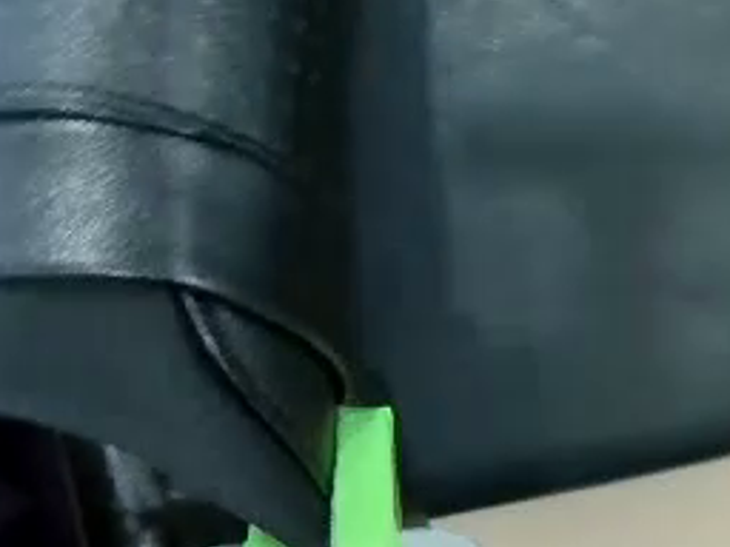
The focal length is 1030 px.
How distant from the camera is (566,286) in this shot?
248 millimetres

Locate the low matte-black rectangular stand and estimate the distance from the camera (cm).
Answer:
(625, 58), 23.5 cm

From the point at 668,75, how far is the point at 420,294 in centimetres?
8.0

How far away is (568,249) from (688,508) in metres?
0.114

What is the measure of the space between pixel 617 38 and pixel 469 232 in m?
0.059

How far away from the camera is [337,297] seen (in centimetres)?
14.9

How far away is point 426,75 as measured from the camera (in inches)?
9.59

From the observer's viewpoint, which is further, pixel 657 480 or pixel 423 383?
pixel 657 480

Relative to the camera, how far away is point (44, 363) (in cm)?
11.6

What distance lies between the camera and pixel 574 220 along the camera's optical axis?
24.4 centimetres

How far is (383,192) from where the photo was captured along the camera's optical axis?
0.824ft

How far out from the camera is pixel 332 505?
0.130 m

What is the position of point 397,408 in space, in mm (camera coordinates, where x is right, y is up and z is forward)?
(8, -34, 261)

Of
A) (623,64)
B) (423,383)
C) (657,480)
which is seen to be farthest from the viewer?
(657,480)

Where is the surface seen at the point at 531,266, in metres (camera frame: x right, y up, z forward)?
(0.040, 0.001, 0.248)

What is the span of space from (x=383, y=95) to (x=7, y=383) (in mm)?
150

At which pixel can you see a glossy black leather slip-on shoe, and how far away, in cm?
[126, 1], 13.3 cm

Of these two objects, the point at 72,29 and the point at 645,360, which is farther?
the point at 645,360

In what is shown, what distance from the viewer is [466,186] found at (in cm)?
24.7
